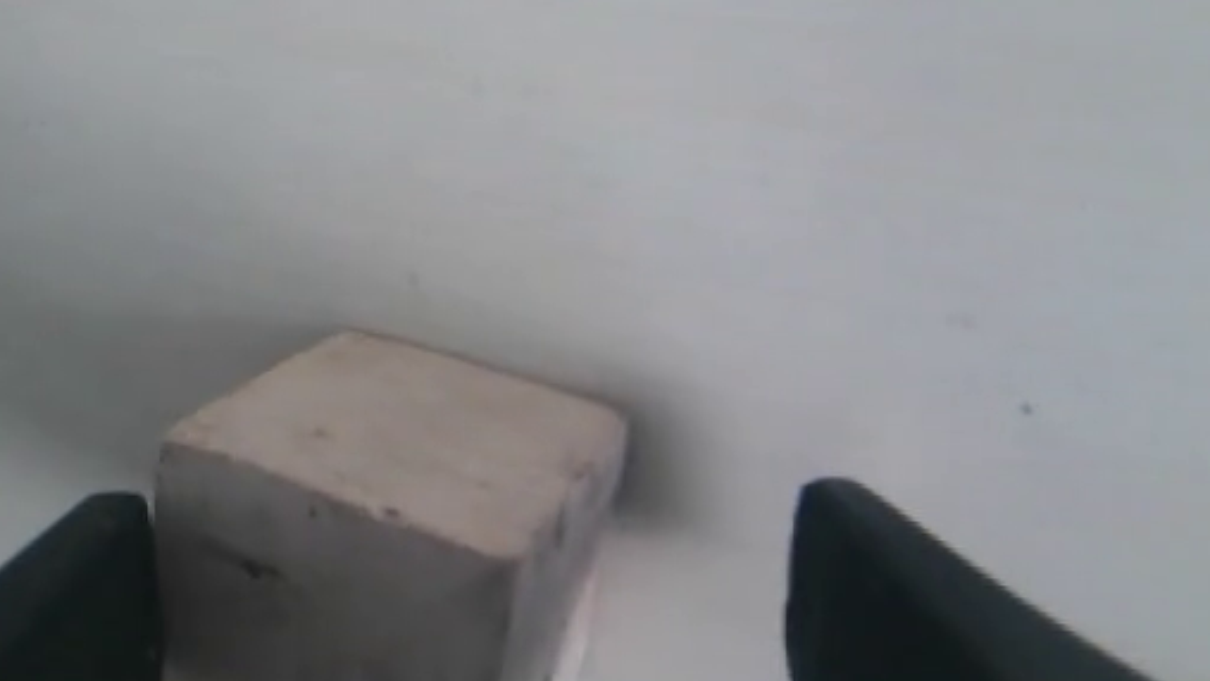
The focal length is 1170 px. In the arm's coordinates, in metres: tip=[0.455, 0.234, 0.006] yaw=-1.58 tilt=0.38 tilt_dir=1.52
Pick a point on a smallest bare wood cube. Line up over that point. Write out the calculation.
Smallest bare wood cube: pixel (382, 517)
Spot straight below the gripper: (476, 577)
Gap right in the picture ≈ -0.005 m
Gap up in the picture ≈ 0.014 m
Picture right, in the arm's axes = (cos(yaw), sin(yaw)) = (cos(-1.58), sin(-1.58)) = (-0.009, -1.000)
Picture up, in the arm's axes = (-sin(yaw), cos(yaw)) = (1.000, -0.009)
Move = gap right * picture right + gap up * picture up = -0.005 * (-0.009, -1.000) + 0.014 * (1.000, -0.009) = (0.014, 0.005) m
Target = tip + move = (0.455, 0.234) + (0.014, 0.005) = (0.469, 0.239) m
Distance to move = sqrt(0.014^2 + 0.005^2) = 0.015 m
Lined up before the move (within 0.02 m)? 0.015 < 0.02, so yes
